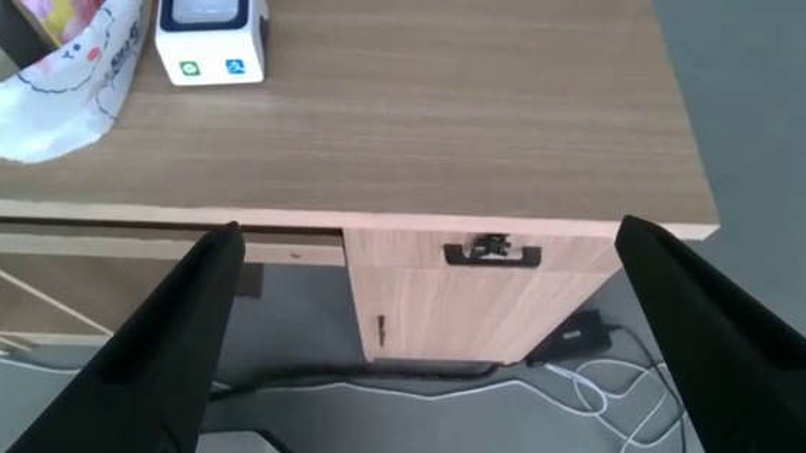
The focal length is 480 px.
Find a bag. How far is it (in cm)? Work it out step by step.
Location: (25, 118)
Edges: (37, 62), (81, 147)
Size in pixels = sqrt((81 - 37)^2 + (147 - 62)^2) = 96 px
Real size ≈ 7.6 cm
Depth = focal length * real size / size in pixels = 480 * 7.6 / 96 = 38.0 cm
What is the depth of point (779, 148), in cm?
143.2
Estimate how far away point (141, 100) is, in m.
0.46
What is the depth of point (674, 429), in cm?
106.6
